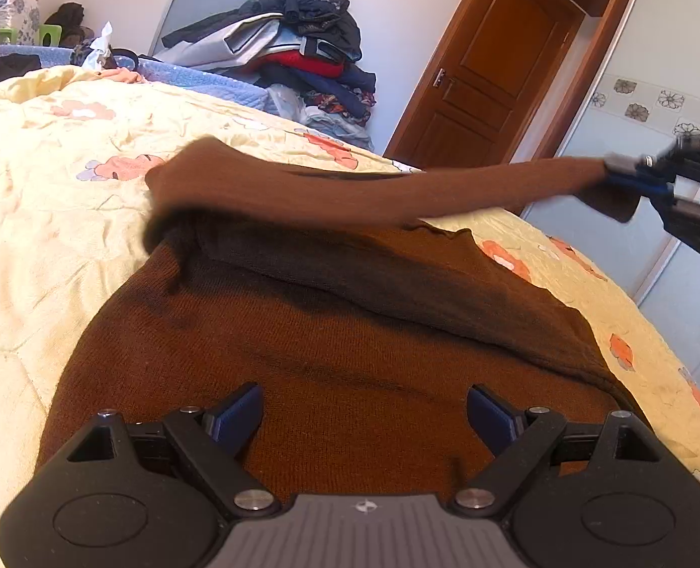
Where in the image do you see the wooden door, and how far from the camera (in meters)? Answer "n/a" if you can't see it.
(486, 70), 2.17m

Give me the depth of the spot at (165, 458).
0.08m

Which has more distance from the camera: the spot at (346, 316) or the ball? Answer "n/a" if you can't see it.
n/a

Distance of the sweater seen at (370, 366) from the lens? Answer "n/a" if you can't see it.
0.20m

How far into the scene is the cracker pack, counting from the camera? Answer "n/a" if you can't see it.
n/a

